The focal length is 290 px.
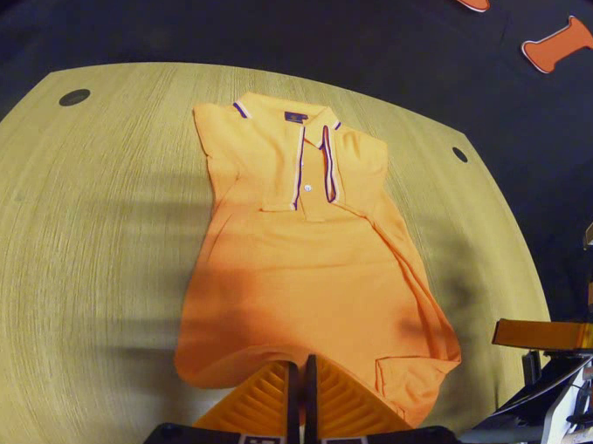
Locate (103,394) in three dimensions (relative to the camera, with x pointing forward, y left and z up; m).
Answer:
(0.153, 0.172, -0.165)

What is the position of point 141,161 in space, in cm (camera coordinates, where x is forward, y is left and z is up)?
(30.9, 19.5, 9.1)

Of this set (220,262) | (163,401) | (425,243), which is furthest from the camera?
(425,243)

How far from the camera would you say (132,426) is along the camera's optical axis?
0.145 meters

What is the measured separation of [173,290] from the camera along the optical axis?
23.8 cm

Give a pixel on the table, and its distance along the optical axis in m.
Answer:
(76, 275), 0.207 m

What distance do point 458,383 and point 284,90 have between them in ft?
2.132

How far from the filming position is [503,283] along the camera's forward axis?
42.4cm

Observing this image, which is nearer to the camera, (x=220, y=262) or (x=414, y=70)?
(x=220, y=262)

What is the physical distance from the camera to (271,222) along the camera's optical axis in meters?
0.317

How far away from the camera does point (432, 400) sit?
241 mm

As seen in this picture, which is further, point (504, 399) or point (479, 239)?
point (479, 239)

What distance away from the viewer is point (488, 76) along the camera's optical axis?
481 millimetres

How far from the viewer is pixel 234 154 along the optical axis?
0.357 meters

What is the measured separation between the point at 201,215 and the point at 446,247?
375 millimetres

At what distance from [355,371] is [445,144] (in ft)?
2.244

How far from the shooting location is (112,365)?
0.573 ft

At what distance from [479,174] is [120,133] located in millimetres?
834

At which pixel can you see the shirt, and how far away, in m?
[304,275], 0.296 m
